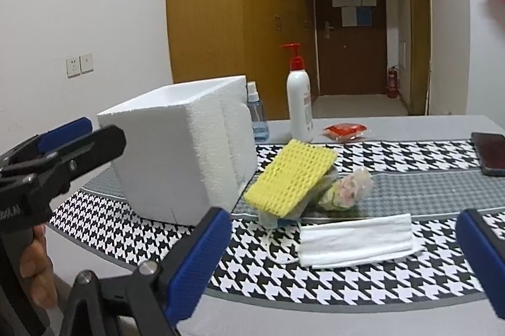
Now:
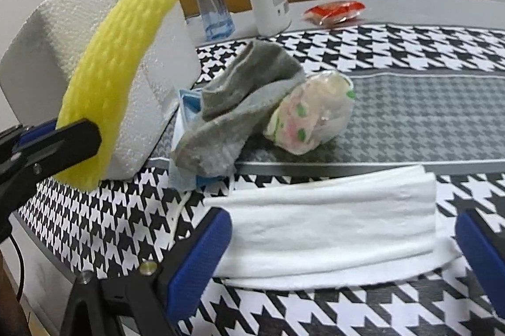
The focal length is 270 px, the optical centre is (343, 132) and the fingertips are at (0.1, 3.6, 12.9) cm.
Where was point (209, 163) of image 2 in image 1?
[290, 214]
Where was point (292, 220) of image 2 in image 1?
[348, 234]
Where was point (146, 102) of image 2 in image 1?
[231, 181]
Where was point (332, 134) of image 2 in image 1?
[359, 202]
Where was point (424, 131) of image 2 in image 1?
[405, 203]
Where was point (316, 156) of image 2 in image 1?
[349, 215]
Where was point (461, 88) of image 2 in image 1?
[427, 180]
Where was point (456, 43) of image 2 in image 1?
[426, 153]
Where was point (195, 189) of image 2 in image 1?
[276, 229]
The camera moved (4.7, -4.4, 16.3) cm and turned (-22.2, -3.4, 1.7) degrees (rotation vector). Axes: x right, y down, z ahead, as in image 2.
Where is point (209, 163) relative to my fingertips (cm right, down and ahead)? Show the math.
Match in image 1: (290, 214)
Lens distortion: too large to triangulate
Depth by eye ~ 15.0 cm
Right of the camera ~ -8.2 cm
Down from the camera ~ 1.9 cm
Offset = (right, down, depth) - fingertips = (-8.2, 1.9, 15.0) - (0.1, 3.6, 12.9) = (-8.3, -1.7, 2.1) cm
Would the fingertips close on that exact spot? no
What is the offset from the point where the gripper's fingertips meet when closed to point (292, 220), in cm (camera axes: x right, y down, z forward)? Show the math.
Match in image 1: (348, 234)
Lens distortion: small
With the camera's turn undone = (348, 234) rotated by (22.2, 3.4, -1.7) degrees = (365, 125)
Shift in y = 125 - 220 = -95 px
Pixels from centre = 125 - 132 = -7 px
Depth = (focal length * move down - pixels from centre * move ahead) / shift = (270 * (-4.4) - (-7) * 16.3) / (-95) = (-1188 - (-114.1)) / (-95) = -1073.9 / (-95) = 11.3 cm
Right of the camera ~ -2.2 cm
Down from the camera ~ 3.9 cm
Offset = (right, down, depth) - fingertips = (-2.2, 3.9, 11.3) - (0.1, 3.6, 12.9) = (-2.3, 0.3, -1.6) cm
Would the fingertips close on that exact spot? maybe
